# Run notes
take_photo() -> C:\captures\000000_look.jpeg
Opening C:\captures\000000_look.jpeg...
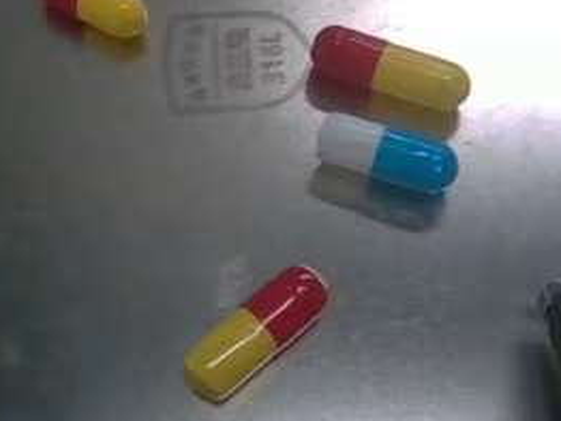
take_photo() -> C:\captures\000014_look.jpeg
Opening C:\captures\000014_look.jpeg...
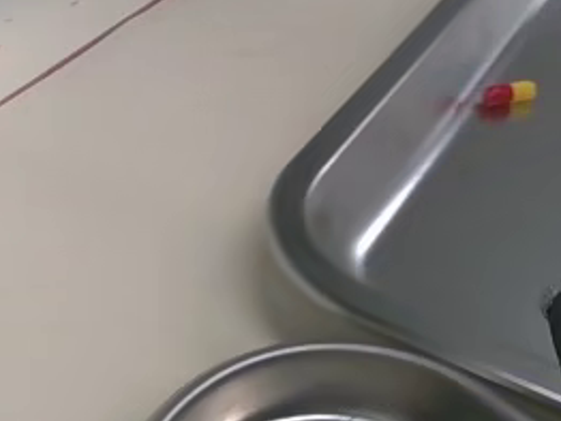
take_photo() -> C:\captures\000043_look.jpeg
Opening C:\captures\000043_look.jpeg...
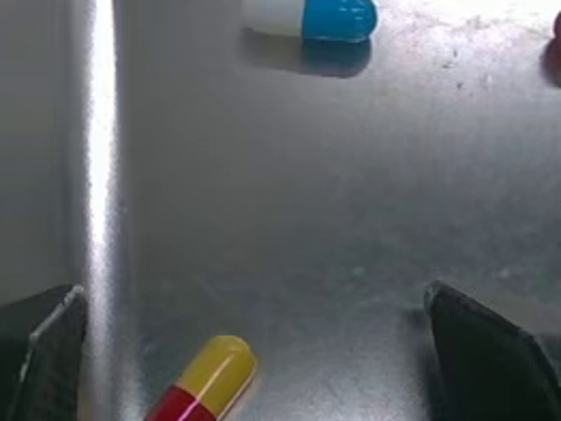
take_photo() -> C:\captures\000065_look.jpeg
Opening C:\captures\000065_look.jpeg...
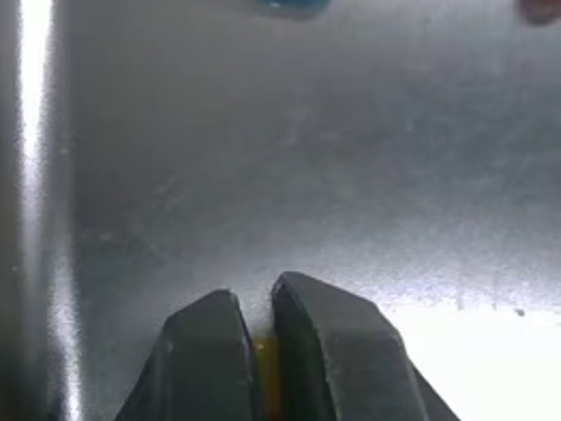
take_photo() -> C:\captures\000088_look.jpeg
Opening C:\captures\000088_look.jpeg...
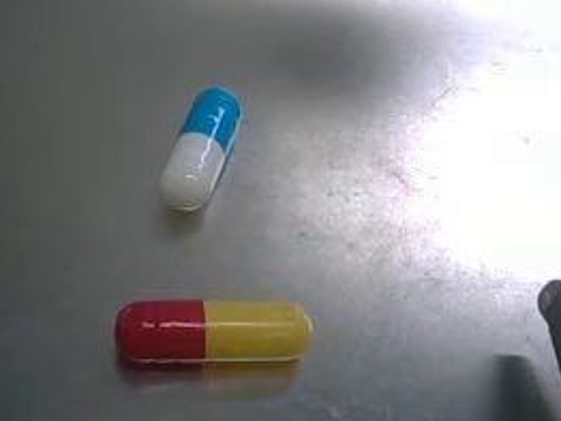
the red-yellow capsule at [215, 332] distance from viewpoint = 100 mm
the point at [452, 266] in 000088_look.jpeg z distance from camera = 115 mm
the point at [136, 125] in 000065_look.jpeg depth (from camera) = 109 mm
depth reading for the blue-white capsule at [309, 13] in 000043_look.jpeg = 125 mm
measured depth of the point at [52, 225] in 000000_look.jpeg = 112 mm
